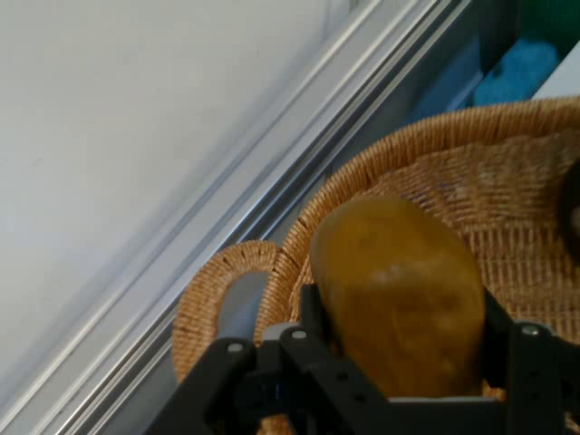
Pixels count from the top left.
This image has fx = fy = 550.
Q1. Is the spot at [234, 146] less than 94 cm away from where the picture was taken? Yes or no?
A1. Yes.

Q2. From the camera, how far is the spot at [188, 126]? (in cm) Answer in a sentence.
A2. It's about 49.0 cm away.

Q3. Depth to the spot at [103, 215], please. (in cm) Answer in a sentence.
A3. The camera is 46.8 cm from the spot at [103, 215].

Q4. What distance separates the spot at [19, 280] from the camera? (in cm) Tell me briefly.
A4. Close to 44.5 cm.

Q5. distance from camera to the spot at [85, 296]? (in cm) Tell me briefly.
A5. About 47.4 cm.

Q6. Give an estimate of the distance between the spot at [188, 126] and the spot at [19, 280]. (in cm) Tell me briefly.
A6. Just about 18.9 cm.

